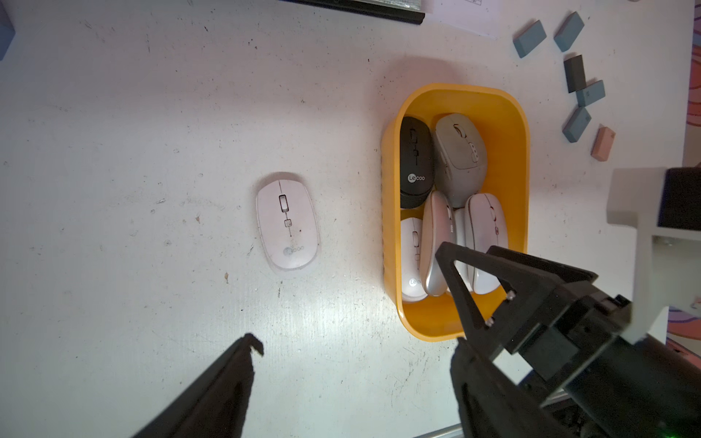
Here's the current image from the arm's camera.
point column 293, row 46 distance from viewpoint: 26 cm.
farther item, point column 65, row 121 vs point column 615, row 127: Point column 615, row 127.
point column 394, row 143 z distance from camera: 23 cm.
point column 360, row 115 distance to camera: 28 cm.
point column 261, row 41 distance from point column 130, row 169: 17 cm.
point column 261, row 41 depth estimate: 25 cm.
